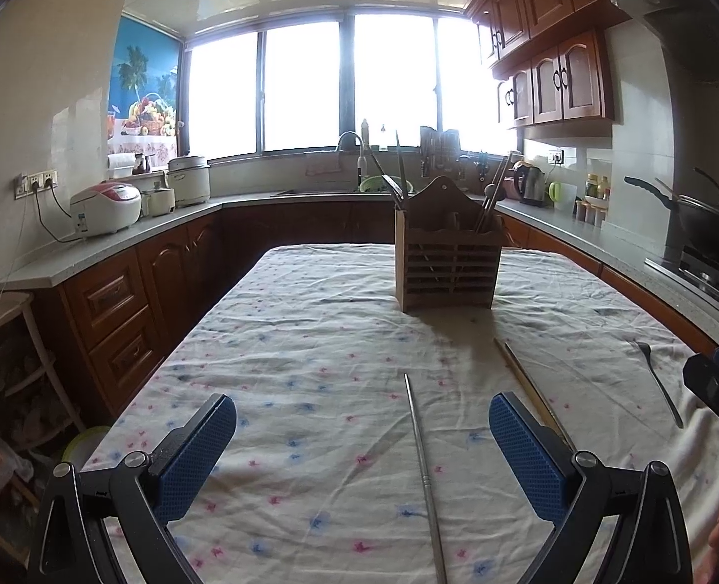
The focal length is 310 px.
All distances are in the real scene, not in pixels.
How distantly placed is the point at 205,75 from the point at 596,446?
2.930 metres

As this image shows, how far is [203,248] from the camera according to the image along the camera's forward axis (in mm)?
1382

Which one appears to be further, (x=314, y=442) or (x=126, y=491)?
(x=314, y=442)

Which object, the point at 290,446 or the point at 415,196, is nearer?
the point at 290,446

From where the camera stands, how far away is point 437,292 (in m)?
0.425

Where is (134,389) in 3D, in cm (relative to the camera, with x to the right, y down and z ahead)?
(-80.5, 33.9, 85.0)

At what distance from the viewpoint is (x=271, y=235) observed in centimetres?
159.0

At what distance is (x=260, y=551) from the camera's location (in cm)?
12.9

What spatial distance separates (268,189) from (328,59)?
1.120 m

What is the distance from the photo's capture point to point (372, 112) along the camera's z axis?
1.986 m

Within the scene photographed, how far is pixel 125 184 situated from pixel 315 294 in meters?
1.157

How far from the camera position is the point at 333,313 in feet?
1.393

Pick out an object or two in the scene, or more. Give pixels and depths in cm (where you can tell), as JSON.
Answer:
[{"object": "wooden slatted utensil holder", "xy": [448, 263], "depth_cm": 40.8}, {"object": "fork", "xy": [660, 382]}, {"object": "single metal chopstick", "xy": [428, 487], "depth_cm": 17.8}, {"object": "sink", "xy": [314, 193]}, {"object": "white flowered cloth", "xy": [298, 357], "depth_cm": 32.5}, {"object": "wok", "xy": [715, 228]}]

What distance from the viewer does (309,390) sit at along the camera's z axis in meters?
0.278

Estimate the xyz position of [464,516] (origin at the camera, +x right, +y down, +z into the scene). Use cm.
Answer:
(6.8, 14.4, 15.3)

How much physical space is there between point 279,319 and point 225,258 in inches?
55.40

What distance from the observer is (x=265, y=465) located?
0.194 meters

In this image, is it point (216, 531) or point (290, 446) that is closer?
point (216, 531)
